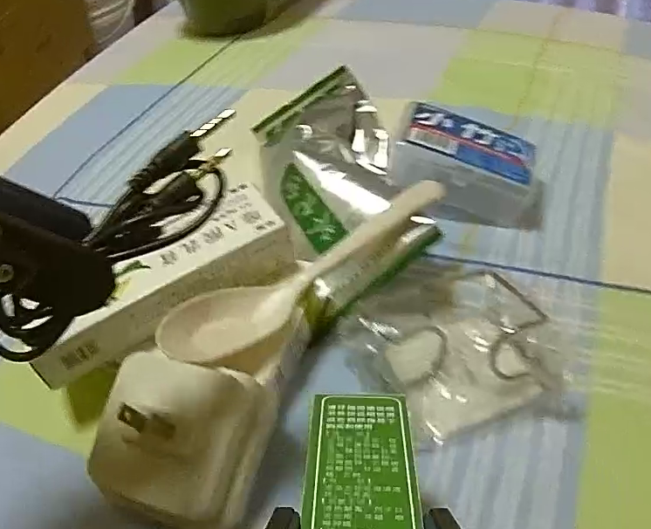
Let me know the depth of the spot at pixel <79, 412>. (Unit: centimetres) 28.5
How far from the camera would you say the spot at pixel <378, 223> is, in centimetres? 29.8
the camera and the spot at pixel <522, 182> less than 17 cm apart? No
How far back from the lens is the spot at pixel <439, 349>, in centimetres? 29.5
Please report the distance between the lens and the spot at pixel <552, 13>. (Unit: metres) 0.634
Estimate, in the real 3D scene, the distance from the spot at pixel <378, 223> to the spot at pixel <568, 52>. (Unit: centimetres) 36.5
